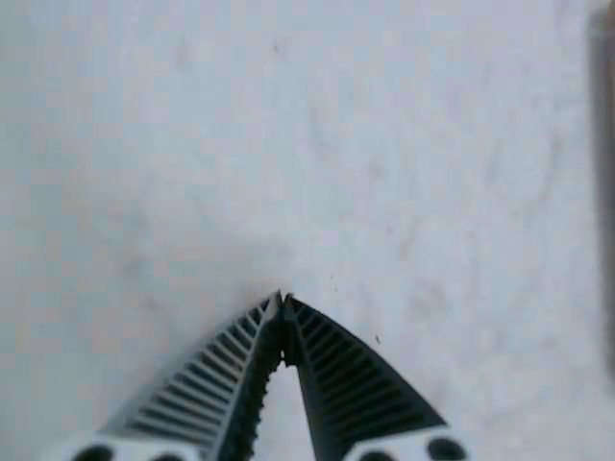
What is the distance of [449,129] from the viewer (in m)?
0.14

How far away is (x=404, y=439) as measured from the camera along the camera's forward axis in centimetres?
7.9

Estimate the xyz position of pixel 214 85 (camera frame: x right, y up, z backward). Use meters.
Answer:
(-0.029, 0.045, -0.135)

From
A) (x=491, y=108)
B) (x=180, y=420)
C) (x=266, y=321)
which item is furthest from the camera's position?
(x=491, y=108)

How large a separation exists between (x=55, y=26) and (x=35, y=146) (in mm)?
38

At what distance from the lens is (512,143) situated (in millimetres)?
134

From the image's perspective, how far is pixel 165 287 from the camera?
13.7 cm

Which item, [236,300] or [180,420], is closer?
[180,420]

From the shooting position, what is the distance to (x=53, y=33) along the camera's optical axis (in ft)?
0.45

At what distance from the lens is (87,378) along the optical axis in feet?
0.45

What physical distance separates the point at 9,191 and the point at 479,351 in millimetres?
155

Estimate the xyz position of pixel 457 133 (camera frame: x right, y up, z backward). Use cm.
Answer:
(4.7, 3.0, -13.5)

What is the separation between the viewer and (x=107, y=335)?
0.450 ft

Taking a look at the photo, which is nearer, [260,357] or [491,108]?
[260,357]

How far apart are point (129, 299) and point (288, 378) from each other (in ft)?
0.18

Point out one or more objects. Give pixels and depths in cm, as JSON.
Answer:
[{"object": "dark strip", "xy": [605, 144], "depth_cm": 13.4}]

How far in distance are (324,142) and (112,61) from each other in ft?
0.23

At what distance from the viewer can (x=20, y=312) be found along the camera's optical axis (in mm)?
138
